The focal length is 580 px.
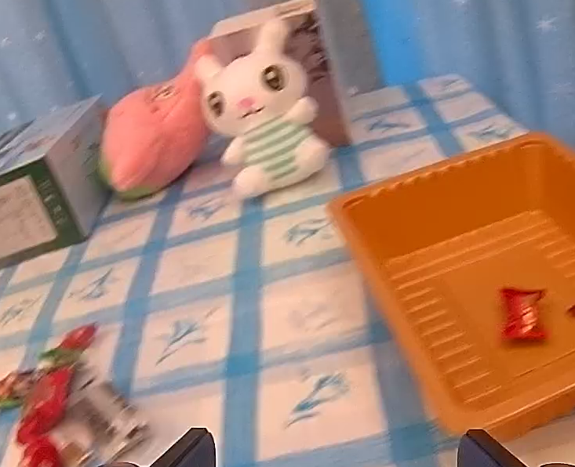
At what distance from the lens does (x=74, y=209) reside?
72.6 cm

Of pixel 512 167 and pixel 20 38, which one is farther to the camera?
pixel 20 38

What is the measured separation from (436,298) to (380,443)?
14.1 centimetres

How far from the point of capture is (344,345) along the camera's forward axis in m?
0.441

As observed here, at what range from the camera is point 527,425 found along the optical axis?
12.14 inches

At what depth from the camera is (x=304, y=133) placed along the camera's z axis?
0.656 meters

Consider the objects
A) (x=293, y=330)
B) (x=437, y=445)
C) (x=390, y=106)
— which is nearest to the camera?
(x=437, y=445)

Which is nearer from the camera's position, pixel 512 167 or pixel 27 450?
pixel 27 450

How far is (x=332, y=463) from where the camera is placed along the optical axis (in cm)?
35.1

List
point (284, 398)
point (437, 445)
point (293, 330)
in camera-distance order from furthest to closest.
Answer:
point (293, 330) > point (284, 398) > point (437, 445)

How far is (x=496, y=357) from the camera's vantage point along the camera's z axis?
0.383 m

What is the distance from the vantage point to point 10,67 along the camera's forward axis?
101.2 centimetres

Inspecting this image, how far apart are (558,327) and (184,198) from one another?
19.78 inches

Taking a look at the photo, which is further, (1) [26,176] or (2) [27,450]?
(1) [26,176]

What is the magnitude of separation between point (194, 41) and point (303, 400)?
2.437 ft

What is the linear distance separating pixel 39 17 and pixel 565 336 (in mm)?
996

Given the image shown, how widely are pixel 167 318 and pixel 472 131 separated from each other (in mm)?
413

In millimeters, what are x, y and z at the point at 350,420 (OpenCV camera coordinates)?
(41, 125, 379)

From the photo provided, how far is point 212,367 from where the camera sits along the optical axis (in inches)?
18.35

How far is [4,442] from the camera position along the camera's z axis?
18.05 inches

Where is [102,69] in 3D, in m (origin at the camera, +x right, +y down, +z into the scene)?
(-0.343, -0.308, 1.025)

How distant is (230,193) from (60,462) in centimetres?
40.4

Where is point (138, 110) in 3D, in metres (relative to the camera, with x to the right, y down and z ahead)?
(-0.199, -0.166, 0.759)
